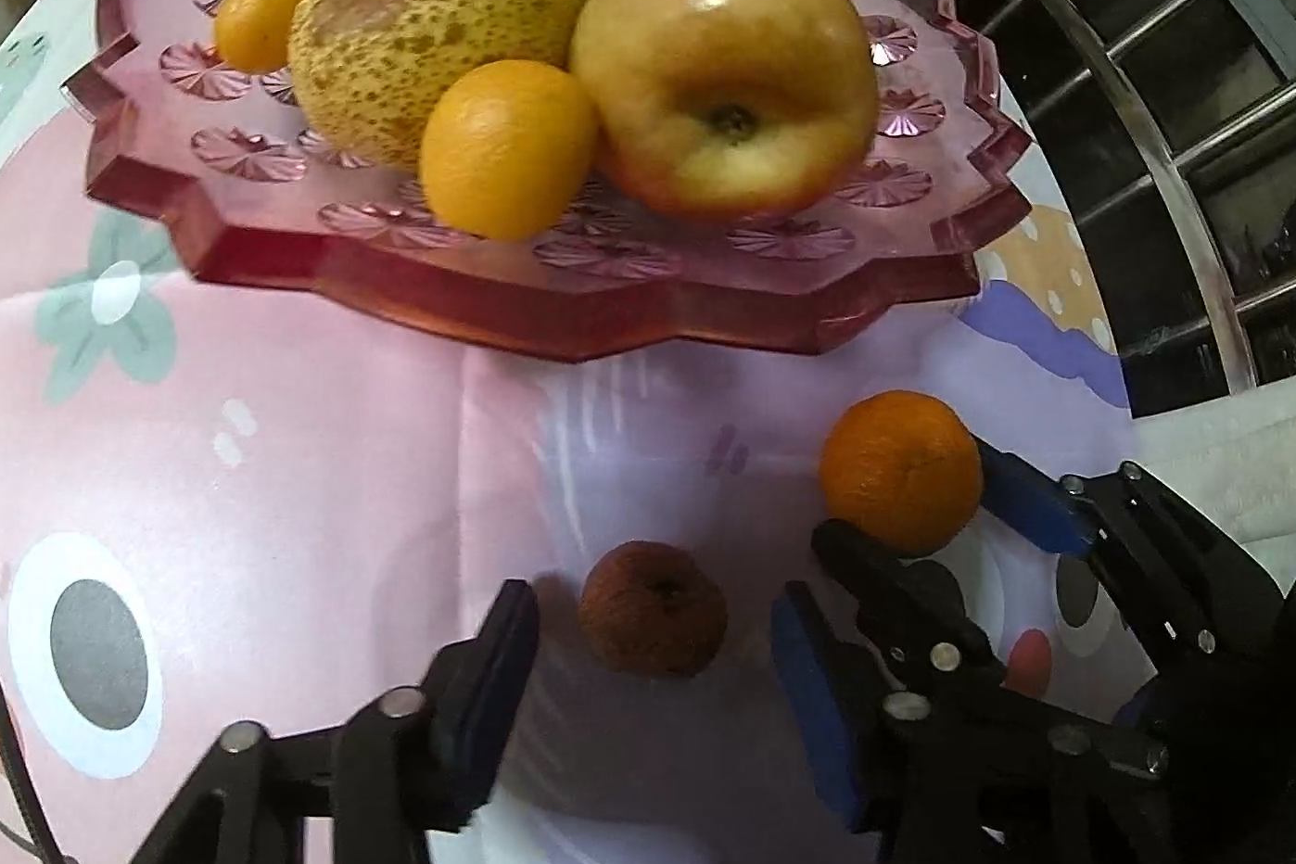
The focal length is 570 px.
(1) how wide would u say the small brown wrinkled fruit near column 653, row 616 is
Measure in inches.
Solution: 1.2 in
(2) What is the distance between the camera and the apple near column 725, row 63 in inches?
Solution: 3.1 in
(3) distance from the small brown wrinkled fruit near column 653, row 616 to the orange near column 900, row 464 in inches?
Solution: 2.6 in
